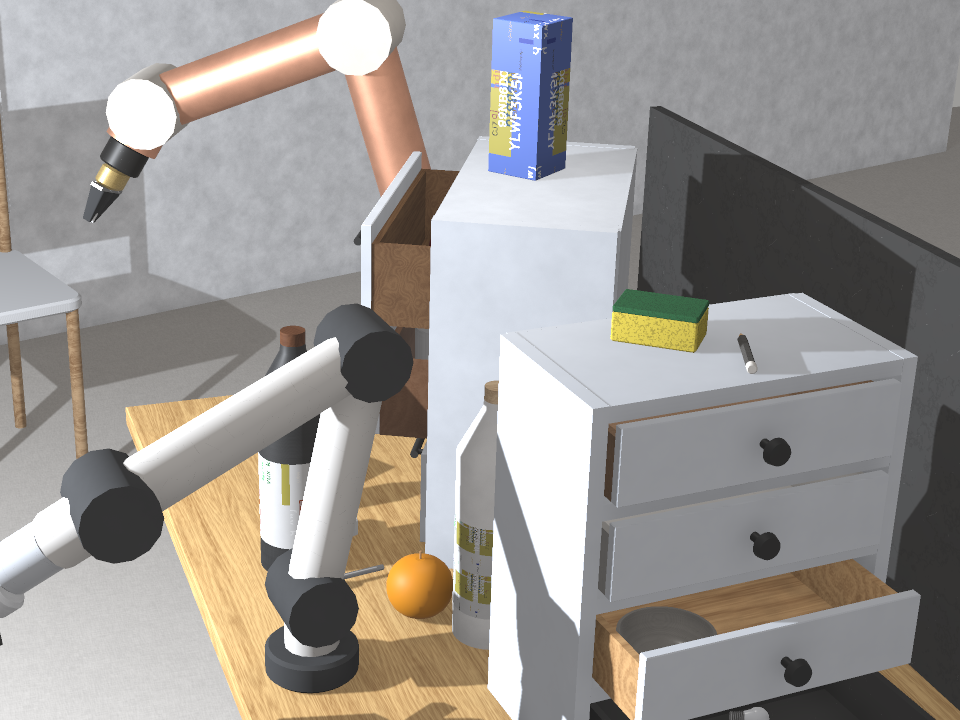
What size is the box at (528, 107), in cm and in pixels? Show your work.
True size ≈ 20.4 cm
Edge pixels: (525, 178), (533, 12)
Apparent size = √((533 - 525)² + (178 - 12)²) = 166 px
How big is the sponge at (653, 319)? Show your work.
True size ≈ 9.3 cm
Edge pixels: (612, 313), (706, 327)
Apparent size = √((706 - 612)² + (327 - 313)²) = 95 px
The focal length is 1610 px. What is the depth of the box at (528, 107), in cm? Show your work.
Depth = focal length · true size / apparent size = 1610 · 20.4 / 166 = 197.9 cm
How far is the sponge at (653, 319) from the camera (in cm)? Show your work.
Depth = focal length · true size / apparent size = 1610 · 9.3 / 95 = 157.6 cm
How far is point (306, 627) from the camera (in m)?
1.722
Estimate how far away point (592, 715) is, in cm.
159.9
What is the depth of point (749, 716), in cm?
167.2
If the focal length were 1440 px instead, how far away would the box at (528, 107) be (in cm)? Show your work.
Depth = focal length · true size / apparent size = 1440 · 20.4 / 166 = 177.0 cm
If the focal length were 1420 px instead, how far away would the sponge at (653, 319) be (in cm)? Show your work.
Depth = focal length · true size / apparent size = 1420 · 9.3 / 95 = 139.0 cm
